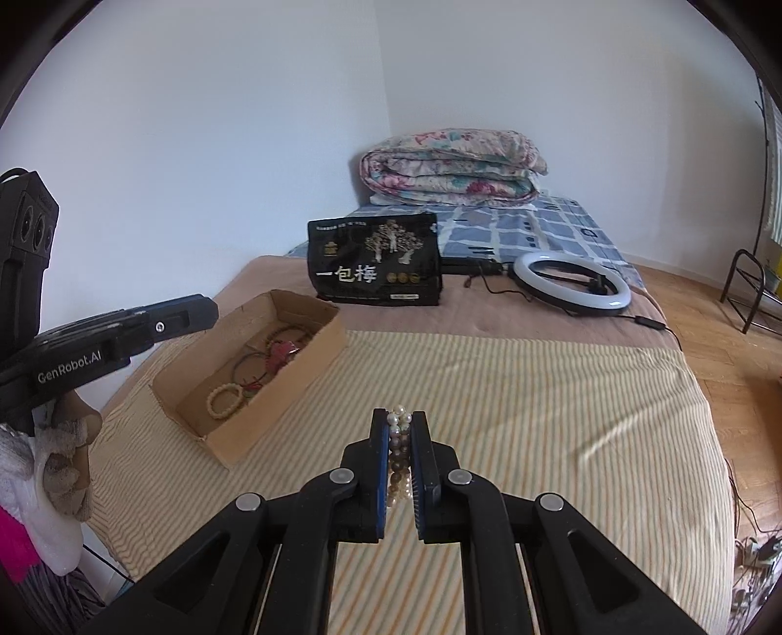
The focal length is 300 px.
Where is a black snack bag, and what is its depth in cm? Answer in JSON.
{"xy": [384, 261], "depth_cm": 49.9}
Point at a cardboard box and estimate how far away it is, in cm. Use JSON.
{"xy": [183, 387], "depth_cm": 36.1}
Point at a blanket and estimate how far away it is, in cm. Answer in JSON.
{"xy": [454, 166], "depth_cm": 101.9}
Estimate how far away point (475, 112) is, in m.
1.19
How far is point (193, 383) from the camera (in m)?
0.38
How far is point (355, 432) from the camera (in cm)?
32.0
